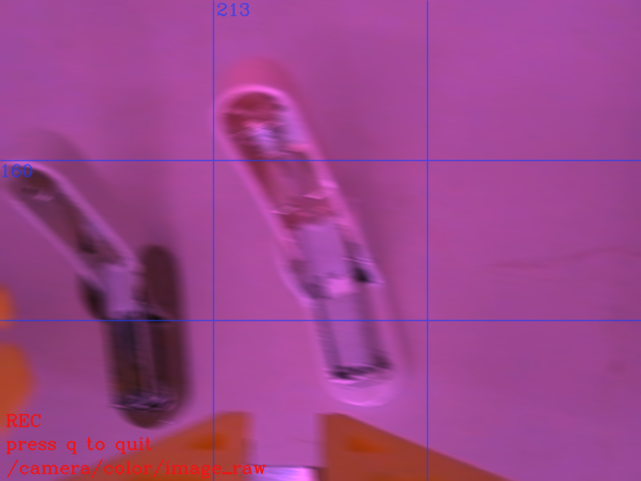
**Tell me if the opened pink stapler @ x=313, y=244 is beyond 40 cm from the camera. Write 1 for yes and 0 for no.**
0

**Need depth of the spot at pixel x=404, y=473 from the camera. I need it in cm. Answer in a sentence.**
The camera depth at the spot at pixel x=404, y=473 is 7.2 cm.

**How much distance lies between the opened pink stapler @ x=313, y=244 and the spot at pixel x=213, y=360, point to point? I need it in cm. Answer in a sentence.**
A string stretched from the opened pink stapler @ x=313, y=244 to the spot at pixel x=213, y=360 would measure 6.2 cm.

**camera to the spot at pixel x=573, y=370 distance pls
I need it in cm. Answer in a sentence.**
The spot at pixel x=573, y=370 lies at roughly 17.4 cm from the camera.

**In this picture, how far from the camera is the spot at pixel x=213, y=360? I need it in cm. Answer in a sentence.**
The z-distance from the camera to the spot at pixel x=213, y=360 is 20.4 cm.

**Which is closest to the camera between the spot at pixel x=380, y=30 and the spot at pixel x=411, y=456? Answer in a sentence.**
Of the two, the spot at pixel x=380, y=30 and the spot at pixel x=411, y=456, the one nearest the camera is the spot at pixel x=411, y=456.

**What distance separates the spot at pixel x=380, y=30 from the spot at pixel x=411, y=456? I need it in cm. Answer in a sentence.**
The distance from the spot at pixel x=380, y=30 to the spot at pixel x=411, y=456 is 16.9 cm.

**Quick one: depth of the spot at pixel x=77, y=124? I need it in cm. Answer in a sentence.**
From where the picture was taken, the spot at pixel x=77, y=124 is about 23.6 cm away.

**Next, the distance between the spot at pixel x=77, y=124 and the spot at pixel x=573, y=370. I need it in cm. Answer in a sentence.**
The distance from the spot at pixel x=77, y=124 to the spot at pixel x=573, y=370 is 21.3 cm.

